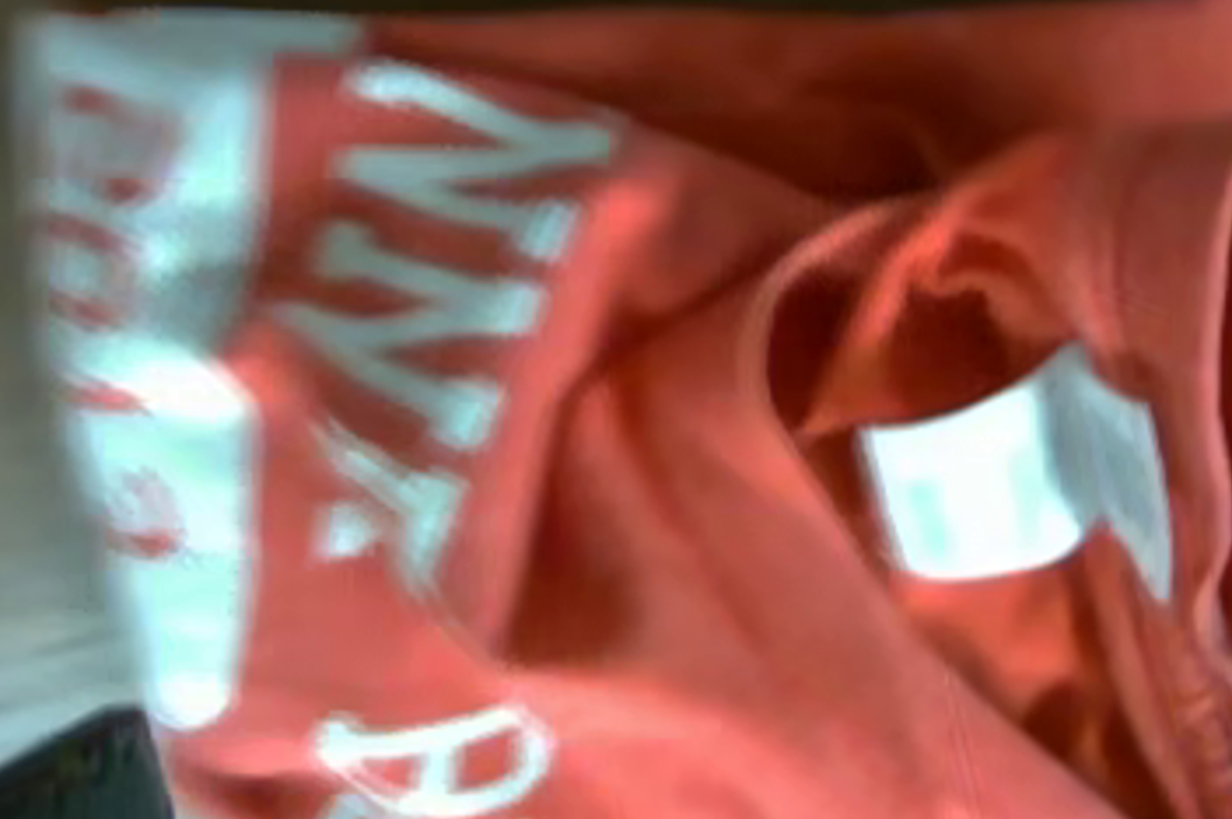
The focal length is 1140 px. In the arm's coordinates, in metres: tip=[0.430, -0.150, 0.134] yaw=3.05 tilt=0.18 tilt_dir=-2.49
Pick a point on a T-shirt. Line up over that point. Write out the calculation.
T-shirt: at (771, 449)
Where the gripper would land: (640, 362)
Error right in the image ≈ 0.021 m
Error up in the image ≈ -0.011 m
Image right, in the arm's axes = (cos(yaw), sin(yaw)) = (cos(3.05), sin(3.05)) = (-0.996, 0.091)
Image up, in the arm's axes = (-sin(yaw), cos(yaw)) = (-0.091, -0.996)
Move = error right × image right + error up × image up = 0.021 × (-0.996, 0.091) + (-0.011) × (-0.091, -0.996) = (-0.020, 0.013) m
Goal = tip + move = (0.430, -0.150) + (-0.020, 0.013) = (0.410, -0.137) m
Distance to move = √((-0.020)² + 0.013²) = 0.024 m
Lined up before moving (within 0.02 m)? 0.024 ≥ 0.02, so no
